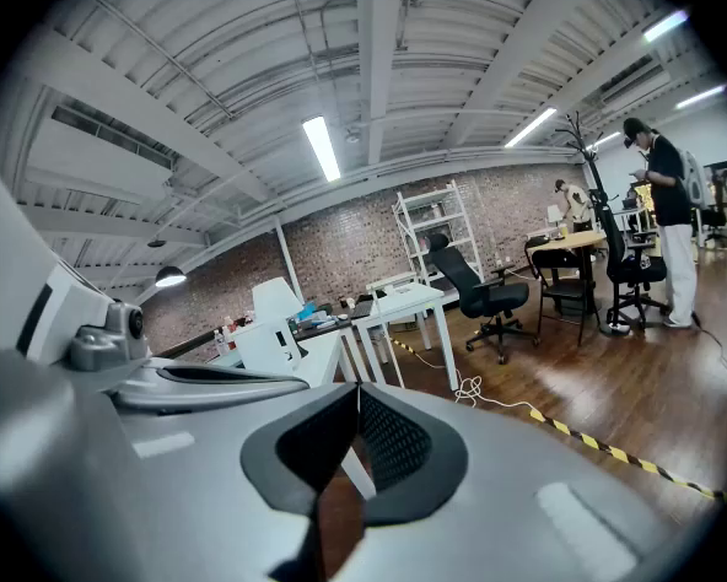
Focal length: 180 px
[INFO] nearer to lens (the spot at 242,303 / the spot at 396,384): spot at 396,384
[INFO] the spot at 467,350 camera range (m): 1.60
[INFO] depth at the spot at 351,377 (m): 0.99
